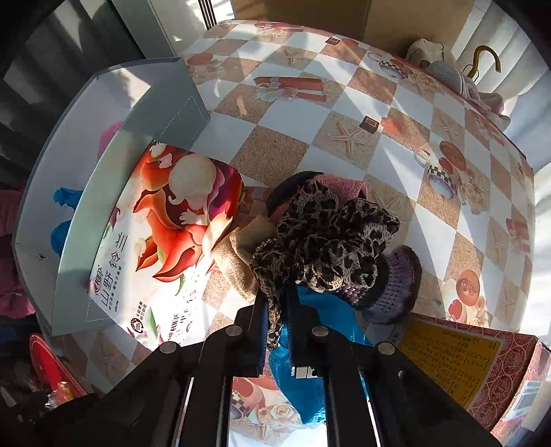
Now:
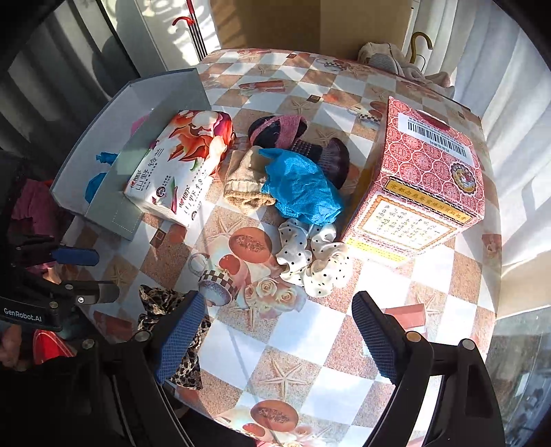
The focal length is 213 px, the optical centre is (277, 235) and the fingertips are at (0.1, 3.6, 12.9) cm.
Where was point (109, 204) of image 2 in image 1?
[76, 302]
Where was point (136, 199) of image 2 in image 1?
[107, 311]
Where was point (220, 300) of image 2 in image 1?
[231, 414]
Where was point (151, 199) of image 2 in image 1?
[126, 329]
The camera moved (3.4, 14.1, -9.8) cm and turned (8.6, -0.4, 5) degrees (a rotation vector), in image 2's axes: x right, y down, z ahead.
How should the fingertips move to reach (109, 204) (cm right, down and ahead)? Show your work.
Same point in image 1: (76, 302)
Lens distortion: too large to triangulate
Depth by eye ≈ 20.6 cm
Right of the camera ≈ -21.3 cm
Down from the camera ≈ -3.9 cm
Offset = (right, down, depth) - fingertips = (-21.3, -3.9, 20.6) - (0.1, 3.6, 12.9) = (-21.4, -7.5, 7.7) cm
Is that point where the fingertips would close? no
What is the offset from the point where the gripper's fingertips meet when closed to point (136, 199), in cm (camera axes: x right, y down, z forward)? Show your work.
Same point in image 1: (107, 311)
Lens distortion: too large to triangulate
Depth by eye ≈ 21.8 cm
Right of the camera ≈ -17.3 cm
Down from the camera ≈ -4.4 cm
Offset = (right, down, depth) - fingertips = (-17.3, -4.4, 21.8) - (0.1, 3.6, 12.9) = (-17.4, -8.0, 8.9) cm
Is that point where the fingertips would close? no
